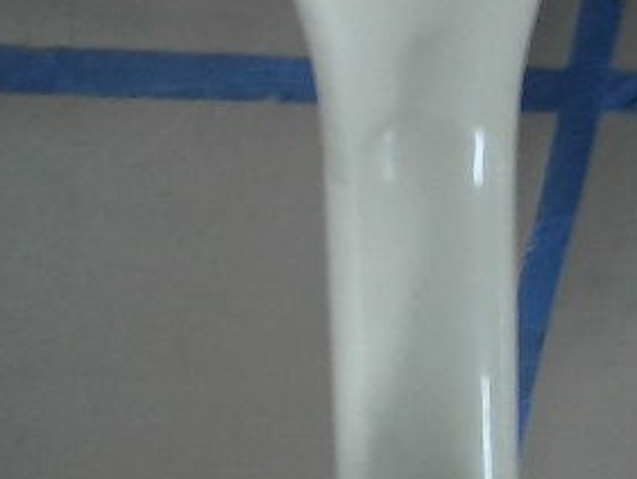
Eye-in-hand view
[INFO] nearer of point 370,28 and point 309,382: point 370,28
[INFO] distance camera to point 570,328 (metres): 0.264
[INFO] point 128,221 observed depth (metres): 0.234
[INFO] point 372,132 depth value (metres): 0.115
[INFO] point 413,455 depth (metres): 0.128
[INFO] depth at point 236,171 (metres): 0.233
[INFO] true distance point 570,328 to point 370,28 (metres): 0.170
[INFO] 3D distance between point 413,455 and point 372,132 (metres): 0.041
